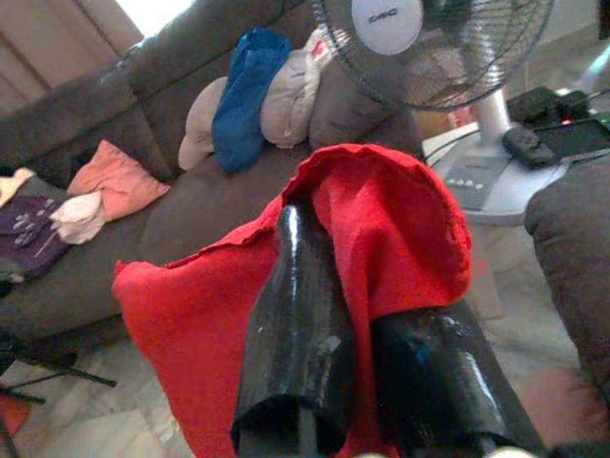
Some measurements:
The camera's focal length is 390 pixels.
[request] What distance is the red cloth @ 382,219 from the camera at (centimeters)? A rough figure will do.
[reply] Its depth is about 6 centimeters.
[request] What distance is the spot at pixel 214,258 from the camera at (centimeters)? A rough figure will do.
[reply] Its depth is about 12 centimeters.
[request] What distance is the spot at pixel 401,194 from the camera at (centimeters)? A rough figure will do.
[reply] Its depth is about 6 centimeters.
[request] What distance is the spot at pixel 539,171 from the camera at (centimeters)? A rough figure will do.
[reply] Its depth is about 68 centimeters.
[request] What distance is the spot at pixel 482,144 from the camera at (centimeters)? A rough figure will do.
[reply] Its depth is about 77 centimeters.
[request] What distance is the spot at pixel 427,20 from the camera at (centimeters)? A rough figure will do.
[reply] Its depth is about 49 centimeters.
